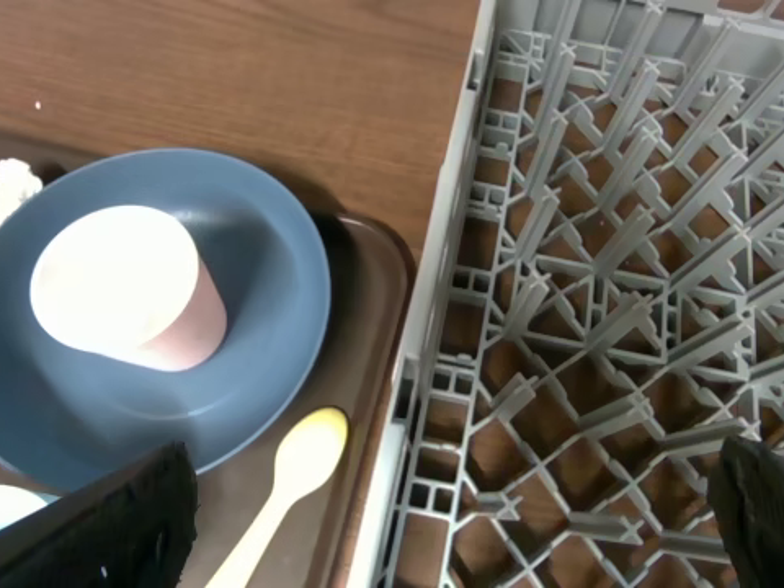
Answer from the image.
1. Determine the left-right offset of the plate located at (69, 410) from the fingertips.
left by 8.6 inches
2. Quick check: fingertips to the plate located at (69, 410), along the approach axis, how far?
roughly 6.9 inches
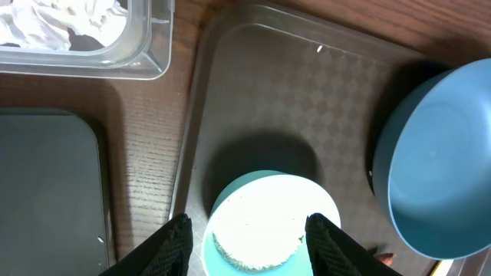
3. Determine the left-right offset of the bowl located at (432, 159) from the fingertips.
right by 8.5 inches
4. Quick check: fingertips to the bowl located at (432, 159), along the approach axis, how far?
roughly 7.0 inches
